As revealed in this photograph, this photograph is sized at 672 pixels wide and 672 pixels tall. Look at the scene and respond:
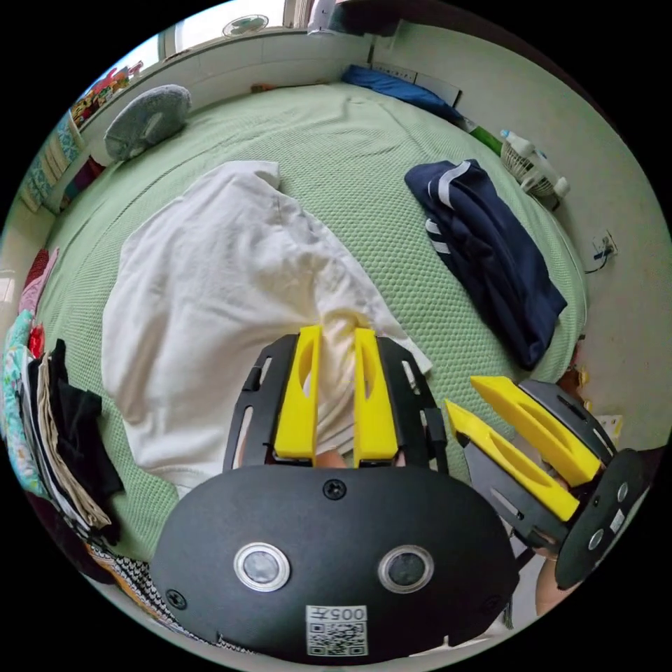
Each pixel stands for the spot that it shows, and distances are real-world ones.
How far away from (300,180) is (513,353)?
15.70 inches

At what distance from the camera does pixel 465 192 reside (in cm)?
18.0

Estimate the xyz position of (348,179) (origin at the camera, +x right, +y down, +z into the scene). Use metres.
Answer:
(0.016, -0.247, 0.241)

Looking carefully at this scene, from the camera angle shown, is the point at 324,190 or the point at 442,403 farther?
the point at 324,190

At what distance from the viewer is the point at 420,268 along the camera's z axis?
0.215 metres

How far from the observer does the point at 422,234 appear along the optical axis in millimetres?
226

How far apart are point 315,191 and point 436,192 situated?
165mm

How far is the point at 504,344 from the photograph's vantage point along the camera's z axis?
0.209 m

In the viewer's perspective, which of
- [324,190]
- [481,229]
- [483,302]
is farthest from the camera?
[324,190]

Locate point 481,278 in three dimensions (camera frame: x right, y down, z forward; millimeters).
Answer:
(166, -71, 184)

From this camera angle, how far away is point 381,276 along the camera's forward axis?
210mm

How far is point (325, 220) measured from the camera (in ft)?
0.726

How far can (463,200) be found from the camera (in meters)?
0.167

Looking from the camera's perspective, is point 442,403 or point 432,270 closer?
point 442,403

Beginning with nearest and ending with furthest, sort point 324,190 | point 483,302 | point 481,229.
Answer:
1. point 481,229
2. point 483,302
3. point 324,190

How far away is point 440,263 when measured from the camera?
0.724 ft

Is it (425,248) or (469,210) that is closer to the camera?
(469,210)

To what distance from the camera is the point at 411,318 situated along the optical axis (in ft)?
0.668

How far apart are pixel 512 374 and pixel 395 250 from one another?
23.0 cm

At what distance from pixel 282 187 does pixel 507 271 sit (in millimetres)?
321

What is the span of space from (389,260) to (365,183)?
0.485 ft

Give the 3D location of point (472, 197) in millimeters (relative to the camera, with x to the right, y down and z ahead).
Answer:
(183, -195, 185)

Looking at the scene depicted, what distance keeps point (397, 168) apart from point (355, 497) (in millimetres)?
418
